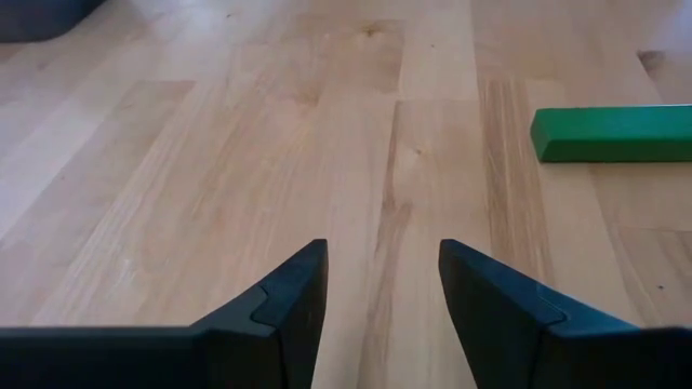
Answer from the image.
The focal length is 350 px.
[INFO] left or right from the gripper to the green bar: Right
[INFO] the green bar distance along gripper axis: 2.4 in
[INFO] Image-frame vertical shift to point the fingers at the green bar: Up
